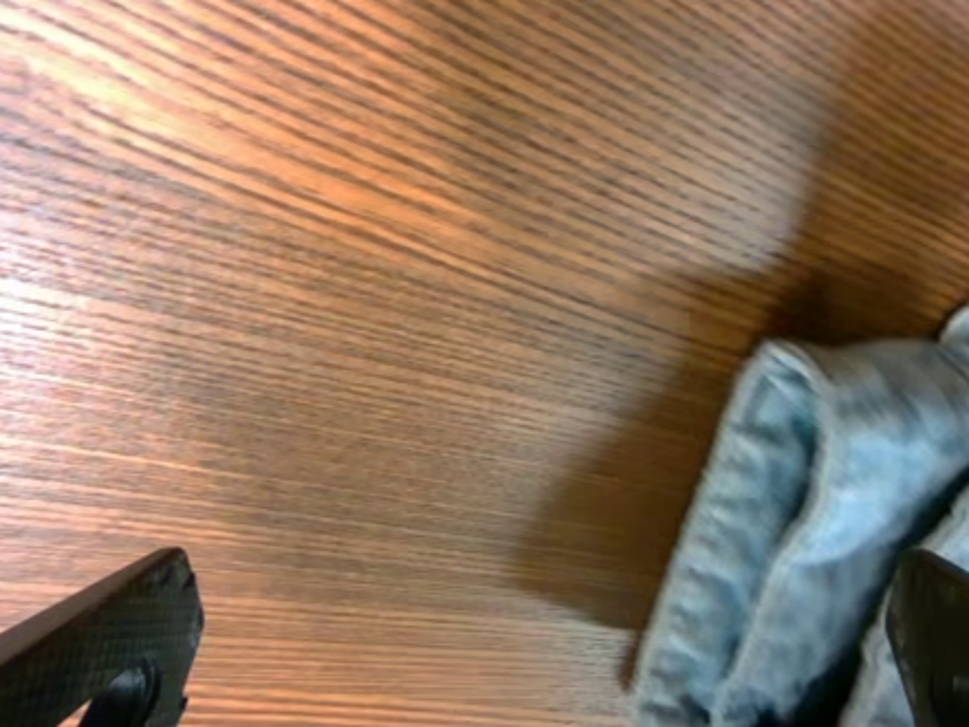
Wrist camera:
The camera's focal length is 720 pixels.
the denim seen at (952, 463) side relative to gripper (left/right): right
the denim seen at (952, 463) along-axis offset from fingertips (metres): 0.045
